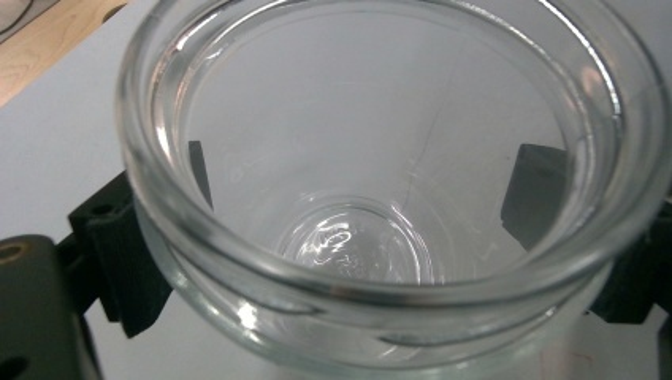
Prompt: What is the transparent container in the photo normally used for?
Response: It is normally used for storing food or other small items.

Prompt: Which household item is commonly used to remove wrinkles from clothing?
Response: A clothes iron

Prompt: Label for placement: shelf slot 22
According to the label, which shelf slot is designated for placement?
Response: Shelf slot 22

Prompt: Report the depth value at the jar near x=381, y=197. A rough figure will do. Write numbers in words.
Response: Twenty centimetres

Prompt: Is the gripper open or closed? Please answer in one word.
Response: Open

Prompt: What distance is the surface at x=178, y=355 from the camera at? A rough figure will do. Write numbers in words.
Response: Seventeen centimetres

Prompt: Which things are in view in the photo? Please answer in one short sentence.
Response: A clear glass jar, black gripper fingers, a pale grey surface and a small area of wood-coloured surface are in view.

